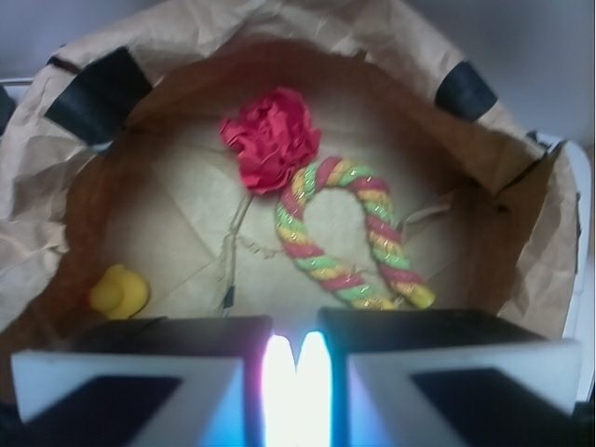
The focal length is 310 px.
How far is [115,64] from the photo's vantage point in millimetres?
112

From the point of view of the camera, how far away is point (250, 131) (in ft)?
0.570

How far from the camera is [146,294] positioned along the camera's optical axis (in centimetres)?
19.3

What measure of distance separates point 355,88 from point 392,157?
0.165 ft

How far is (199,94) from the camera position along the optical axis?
0.191 m

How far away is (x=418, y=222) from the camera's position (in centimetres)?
19.9

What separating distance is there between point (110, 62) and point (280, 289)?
0.150 metres

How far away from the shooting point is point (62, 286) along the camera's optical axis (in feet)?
0.540

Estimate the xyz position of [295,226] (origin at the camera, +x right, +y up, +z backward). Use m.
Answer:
(0.008, 0.001, -0.190)

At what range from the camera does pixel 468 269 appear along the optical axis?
196 mm

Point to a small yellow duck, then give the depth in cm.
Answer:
(119, 291), 18.1 cm

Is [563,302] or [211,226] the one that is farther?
[211,226]

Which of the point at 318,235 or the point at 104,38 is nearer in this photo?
the point at 104,38

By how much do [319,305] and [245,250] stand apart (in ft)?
0.198

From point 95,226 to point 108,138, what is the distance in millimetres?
103

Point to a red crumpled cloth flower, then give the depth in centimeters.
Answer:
[273, 141], 16.3 centimeters

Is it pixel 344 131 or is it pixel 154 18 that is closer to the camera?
pixel 154 18

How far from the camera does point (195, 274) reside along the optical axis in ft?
0.650

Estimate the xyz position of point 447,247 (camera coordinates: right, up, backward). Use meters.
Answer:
(0.108, -0.012, -0.198)
